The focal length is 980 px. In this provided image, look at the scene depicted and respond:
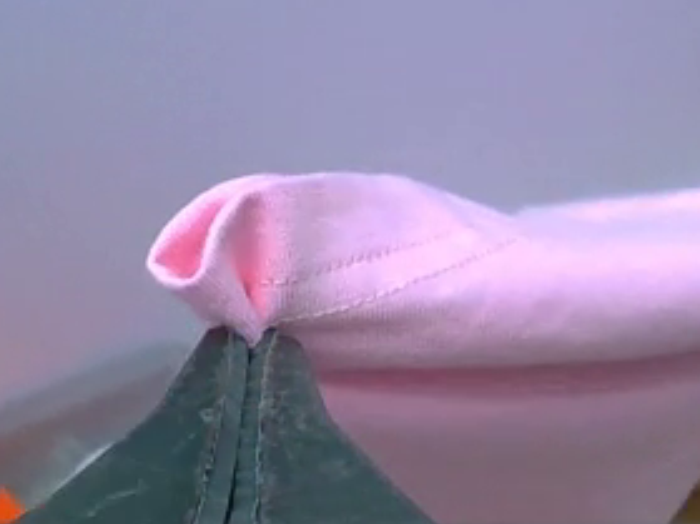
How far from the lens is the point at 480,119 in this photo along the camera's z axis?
68.1cm

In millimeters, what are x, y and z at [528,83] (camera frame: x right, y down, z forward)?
(121, -122, 676)

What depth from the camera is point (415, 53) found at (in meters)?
0.626

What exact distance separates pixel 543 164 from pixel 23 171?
1.219ft

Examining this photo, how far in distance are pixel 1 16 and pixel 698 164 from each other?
1.794 ft

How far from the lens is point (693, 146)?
781 millimetres

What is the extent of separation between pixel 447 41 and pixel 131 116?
0.206 m

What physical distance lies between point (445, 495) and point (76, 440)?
1.867 ft

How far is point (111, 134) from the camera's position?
1.905 ft

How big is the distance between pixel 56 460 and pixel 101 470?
2.253 ft

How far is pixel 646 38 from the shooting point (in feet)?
2.268

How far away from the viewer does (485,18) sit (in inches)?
24.76

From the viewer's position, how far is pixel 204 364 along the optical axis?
0.411 ft

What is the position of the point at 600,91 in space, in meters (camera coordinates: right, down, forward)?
(0.178, -0.122, 0.707)

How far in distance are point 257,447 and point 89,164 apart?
1.712 feet

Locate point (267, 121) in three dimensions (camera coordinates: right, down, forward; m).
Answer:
(-0.053, -0.089, 0.617)

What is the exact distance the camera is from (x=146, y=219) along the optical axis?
2.072ft

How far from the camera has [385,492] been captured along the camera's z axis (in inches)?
3.39
